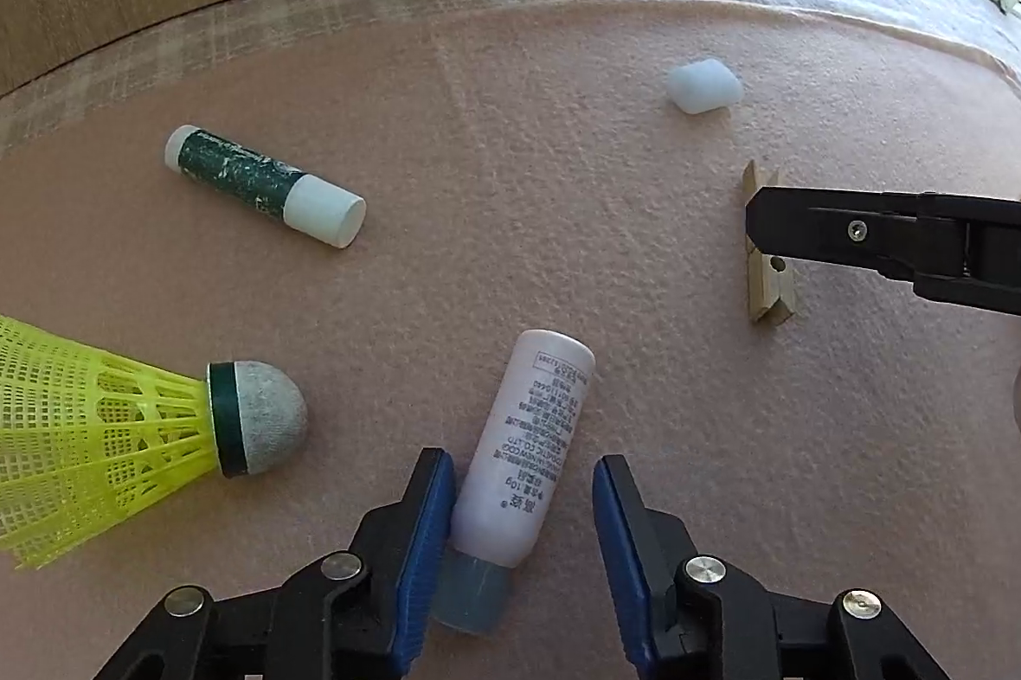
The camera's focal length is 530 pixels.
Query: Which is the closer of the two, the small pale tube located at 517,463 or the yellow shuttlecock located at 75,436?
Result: the yellow shuttlecock
